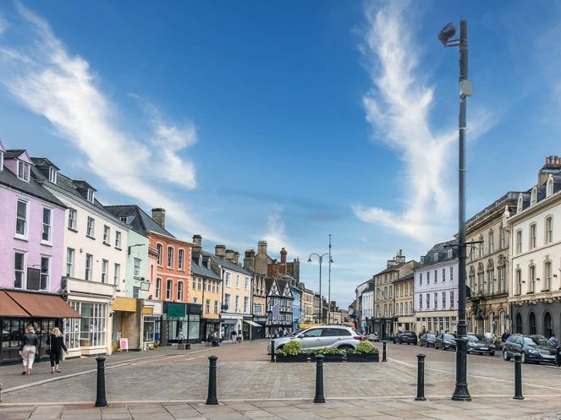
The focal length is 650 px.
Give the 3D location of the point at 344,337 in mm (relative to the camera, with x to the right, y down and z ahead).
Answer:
(2940, 5830, 29382)

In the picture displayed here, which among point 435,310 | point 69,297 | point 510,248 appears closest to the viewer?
point 69,297

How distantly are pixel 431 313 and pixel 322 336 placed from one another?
49668 millimetres

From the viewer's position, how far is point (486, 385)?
1784 cm

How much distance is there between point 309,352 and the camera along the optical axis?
27.8m

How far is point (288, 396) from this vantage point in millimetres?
15050

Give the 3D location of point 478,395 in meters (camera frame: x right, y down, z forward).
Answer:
(4.70, 4.42, 15.06)

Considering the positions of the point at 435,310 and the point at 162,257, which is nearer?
the point at 162,257

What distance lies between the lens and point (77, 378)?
69.6ft

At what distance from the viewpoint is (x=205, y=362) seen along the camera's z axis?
28.9 m

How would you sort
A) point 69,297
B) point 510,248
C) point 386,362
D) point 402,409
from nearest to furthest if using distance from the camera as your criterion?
point 402,409 → point 386,362 → point 69,297 → point 510,248

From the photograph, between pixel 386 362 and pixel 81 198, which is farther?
pixel 81 198

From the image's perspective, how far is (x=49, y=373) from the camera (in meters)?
23.1

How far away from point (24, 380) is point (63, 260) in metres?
13.5

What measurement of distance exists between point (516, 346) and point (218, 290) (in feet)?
135

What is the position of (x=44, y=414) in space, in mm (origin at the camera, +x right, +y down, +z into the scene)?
(-4335, 3778, 12231)

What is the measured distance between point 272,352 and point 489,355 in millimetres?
18737

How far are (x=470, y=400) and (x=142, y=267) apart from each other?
35487mm

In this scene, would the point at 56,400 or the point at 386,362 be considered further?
the point at 386,362

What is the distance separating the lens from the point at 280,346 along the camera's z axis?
101 ft

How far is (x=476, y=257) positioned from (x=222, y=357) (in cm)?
3735

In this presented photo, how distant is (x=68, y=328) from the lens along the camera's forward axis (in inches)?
1342

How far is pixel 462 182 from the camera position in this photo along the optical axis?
1480 cm
